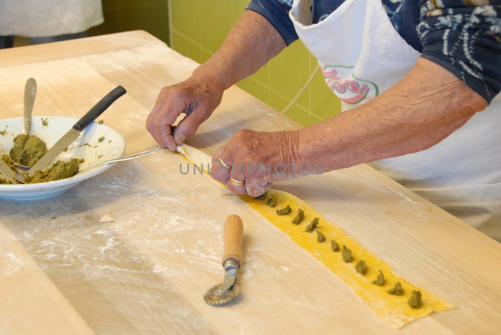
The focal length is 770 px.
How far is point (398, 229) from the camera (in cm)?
95.8
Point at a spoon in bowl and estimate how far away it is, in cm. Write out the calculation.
Pixel: (102, 163)
Edges: (15, 178), (166, 148)
Size in the image = √((166 − 15)² + (178 − 148)²) = 154 px
Physical size ≈ 20.2 cm
Distance = focal length × physical size ÷ size in the image = 770 × 20.2 ÷ 154 = 101.0 cm
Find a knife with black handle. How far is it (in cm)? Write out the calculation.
Pixel: (77, 129)
Edges: (29, 175), (122, 87)
Size in the image = √((122 − 29)² + (175 − 87)²) = 128 px
Physical size ≈ 17.8 cm
Distance = focal length × physical size ÷ size in the image = 770 × 17.8 ÷ 128 = 107.1 cm
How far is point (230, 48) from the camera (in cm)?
127.7
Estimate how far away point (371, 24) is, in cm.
105.1
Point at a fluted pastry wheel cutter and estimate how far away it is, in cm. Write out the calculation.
Pixel: (228, 264)
Edges: (220, 305), (237, 215)
Size in the image = √((237 − 220)² + (305 − 215)²) = 92 px
Physical size ≈ 10.3 cm
Distance = focal length × physical size ÷ size in the image = 770 × 10.3 ÷ 92 = 86.2 cm
